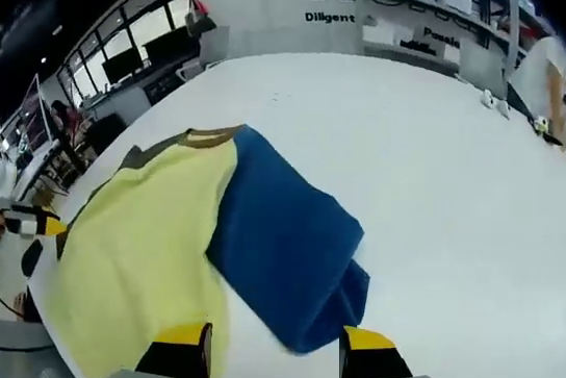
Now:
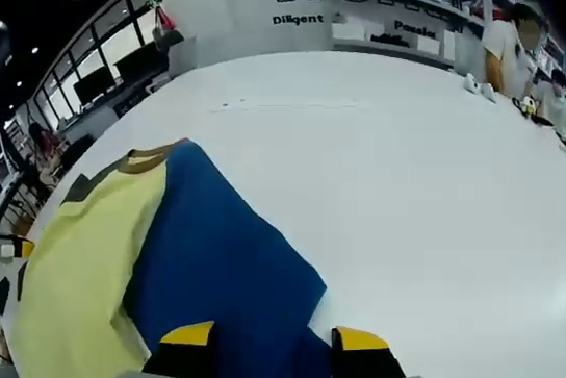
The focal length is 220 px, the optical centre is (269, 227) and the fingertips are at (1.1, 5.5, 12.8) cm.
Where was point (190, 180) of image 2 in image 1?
[256, 157]
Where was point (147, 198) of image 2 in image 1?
[224, 166]
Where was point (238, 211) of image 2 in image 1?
[299, 184]
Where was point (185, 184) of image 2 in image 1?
[252, 160]
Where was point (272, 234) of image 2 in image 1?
[327, 200]
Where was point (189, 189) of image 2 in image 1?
[256, 163]
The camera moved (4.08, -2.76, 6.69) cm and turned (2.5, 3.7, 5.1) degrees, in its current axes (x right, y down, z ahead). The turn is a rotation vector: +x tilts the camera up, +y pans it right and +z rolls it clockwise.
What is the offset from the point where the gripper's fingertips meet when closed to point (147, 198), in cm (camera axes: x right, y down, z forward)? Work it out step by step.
Same point in image 1: (224, 166)
Lens distortion: too large to triangulate
Depth ≈ 21.1 cm
Right of the camera ≈ -13.3 cm
Down from the camera ≈ -3.2 cm
From the fingertips = (right, down, depth) - fingertips = (-13.3, -3.2, 21.1) - (1.1, 5.5, 12.8) = (-14.4, -8.7, 8.3) cm
If I closed now, would that point be between the fingertips? no
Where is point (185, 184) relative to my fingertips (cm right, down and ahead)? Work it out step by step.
Same point in image 1: (252, 160)
Lens distortion: too large to triangulate
Depth ≈ 20.9 cm
Right of the camera ≈ -8.5 cm
Down from the camera ≈ -4.3 cm
From the fingertips = (right, down, depth) - fingertips = (-8.5, -4.3, 20.9) - (1.1, 5.5, 12.8) = (-9.6, -9.8, 8.1) cm
If I closed now, would that point be between the fingertips? no
